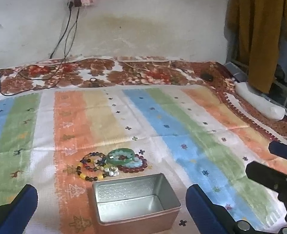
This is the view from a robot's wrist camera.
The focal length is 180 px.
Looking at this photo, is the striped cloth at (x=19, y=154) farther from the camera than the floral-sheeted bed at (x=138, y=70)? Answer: Nope.
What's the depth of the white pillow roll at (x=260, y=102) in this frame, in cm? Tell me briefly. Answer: The camera sees the white pillow roll at (x=260, y=102) at a depth of 97.2 centimeters.
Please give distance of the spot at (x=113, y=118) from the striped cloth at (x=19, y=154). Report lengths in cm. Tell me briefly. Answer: From the spot at (x=113, y=118) to the striped cloth at (x=19, y=154) it is 33.6 centimeters.
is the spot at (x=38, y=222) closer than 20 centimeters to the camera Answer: Nope.
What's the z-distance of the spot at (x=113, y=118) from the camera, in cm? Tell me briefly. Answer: The spot at (x=113, y=118) lies at roughly 63.2 centimeters from the camera.
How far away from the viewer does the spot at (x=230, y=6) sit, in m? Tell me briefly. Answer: From the lens, the spot at (x=230, y=6) is about 1.160 meters away.
